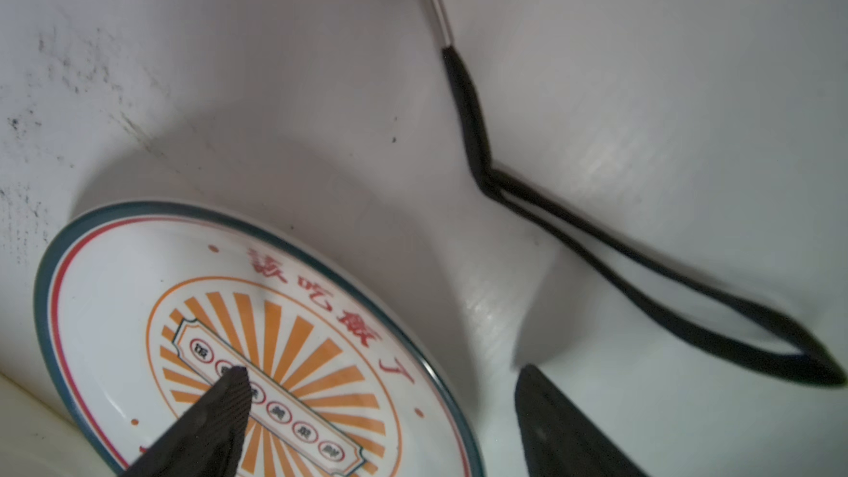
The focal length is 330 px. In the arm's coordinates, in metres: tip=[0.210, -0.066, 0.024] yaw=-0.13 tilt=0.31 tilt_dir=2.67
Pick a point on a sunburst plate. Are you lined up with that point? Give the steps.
Sunburst plate: pixel (247, 337)
Where the gripper would land: (390, 366)
Gap right in the image ≈ -0.055 m
Gap up in the image ≈ -0.006 m, ignoring height (the point only appears above the landing spot because of the viewpoint)
Image right, in the arm's axes = (cos(yaw), sin(yaw)) = (cos(-0.13), sin(-0.13)) = (0.992, -0.130)
Image up, in the arm's axes = (-sin(yaw), cos(yaw)) = (0.130, 0.992)
Move = gap right × image right + gap up × image up = -0.055 × (0.992, -0.130) + (-0.006) × (0.130, 0.992) = (-0.055, 0.001) m
Target = tip + move = (0.210, -0.066) + (-0.055, 0.001) = (0.155, -0.065) m
Length of the move = √((-0.055)² + 0.001²) = 0.055 m
Lined up (within 0.02 m)? 0.055 ≥ 0.02, so no
